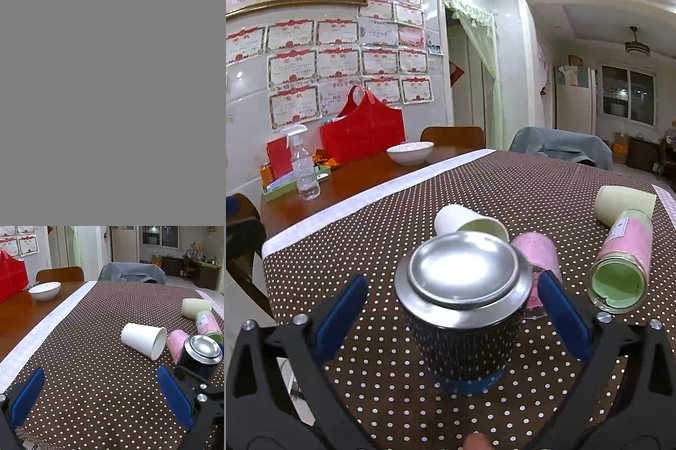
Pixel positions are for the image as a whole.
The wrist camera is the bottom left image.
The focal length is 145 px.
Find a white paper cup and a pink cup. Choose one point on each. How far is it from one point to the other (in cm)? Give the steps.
White paper cup: pixel (144, 340), depth ≈ 28.1 cm
Pink cup: pixel (176, 346), depth ≈ 27.1 cm
Difference in the image plane ≈ 7.3 cm
Depth difference = 28.1 − 27.1 = 1.0 cm
Straight-line distance = √(difference in the image plane² + depth difference²) = √(7.3² + 1.0²) = 7.4 cm
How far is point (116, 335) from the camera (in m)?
0.386
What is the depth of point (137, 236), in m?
3.098
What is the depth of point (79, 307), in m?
0.549
